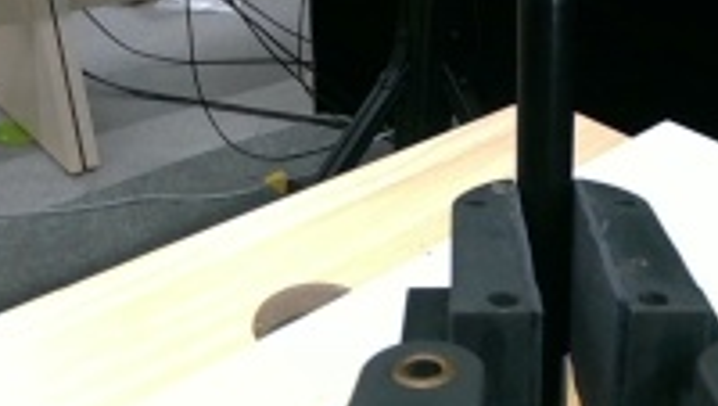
> How far does the camera sit from the thin black rod at [547, 213]? No need to be exact. Answer in a sentence.
From the lens, the thin black rod at [547, 213] is about 0.10 metres away.
> how far away is the spot at pixel [195, 339] from the thin black rod at [547, 213]
No need to be exact. Answer in a sentence.
Going straight from the thin black rod at [547, 213] to the spot at pixel [195, 339] covers 0.26 metres.
> What is the distance between the camera and the spot at pixel [400, 102]? No need to be exact. Answer in a sentence.
Measured from the camera, the spot at pixel [400, 102] is 1.41 metres away.
> For this image, determine the depth of the spot at pixel [446, 66]. No need to be exact. Answer in a sentence.
The spot at pixel [446, 66] is at a depth of 1.35 metres.
